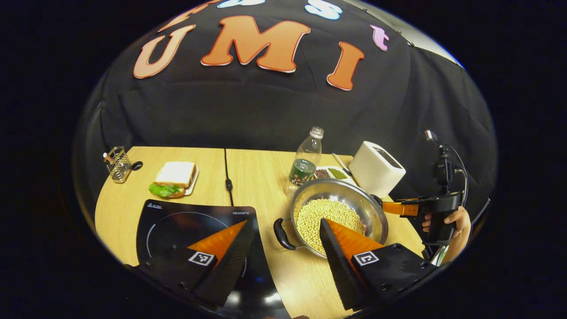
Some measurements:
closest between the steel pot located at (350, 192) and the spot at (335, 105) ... The steel pot located at (350, 192).
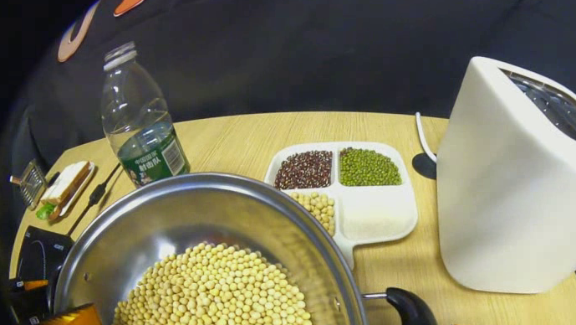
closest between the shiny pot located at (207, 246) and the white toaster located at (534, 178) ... The white toaster.
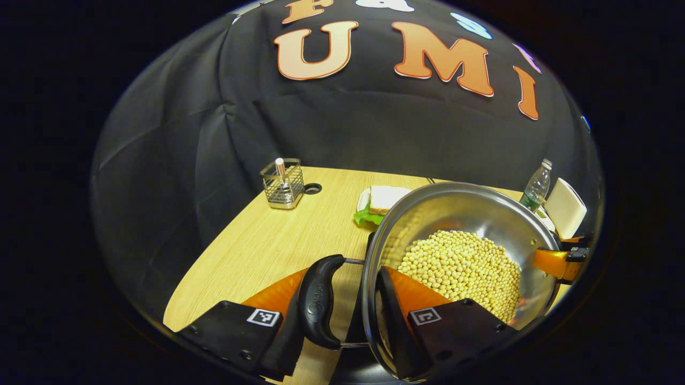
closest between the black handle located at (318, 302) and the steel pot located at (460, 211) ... The black handle.
